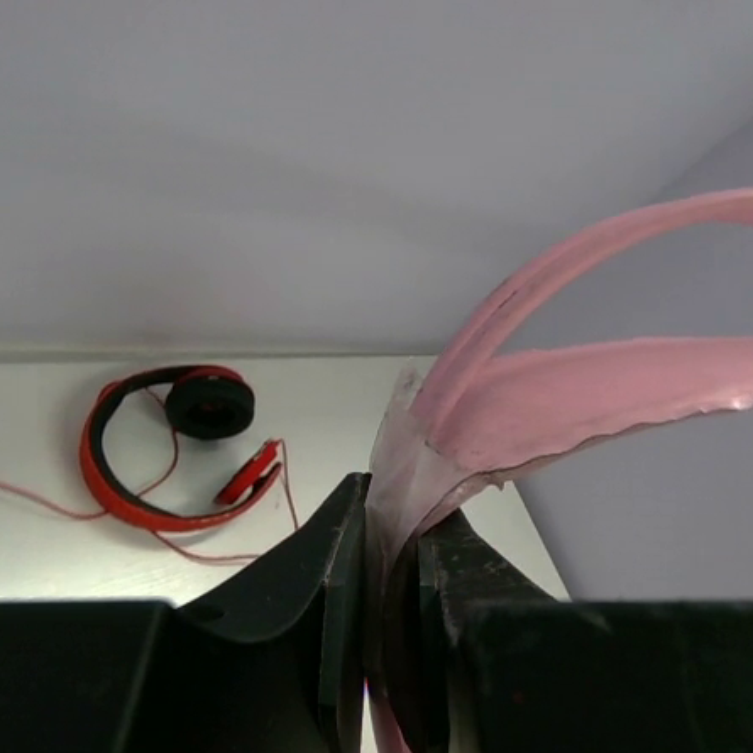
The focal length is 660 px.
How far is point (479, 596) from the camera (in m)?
0.08
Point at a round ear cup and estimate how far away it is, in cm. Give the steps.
Position in the image: (207, 406)
Edges: (164, 406), (252, 406)
Size in the image = 252 - 164 = 88 px
Real size ~ 8.6 cm
Depth = focal length * real size / size in the image = 660 * 8.6 / 88 = 64.5 cm
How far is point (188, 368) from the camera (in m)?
0.68
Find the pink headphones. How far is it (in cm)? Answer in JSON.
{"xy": [489, 418], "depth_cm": 12.4}
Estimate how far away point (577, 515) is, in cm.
102.0
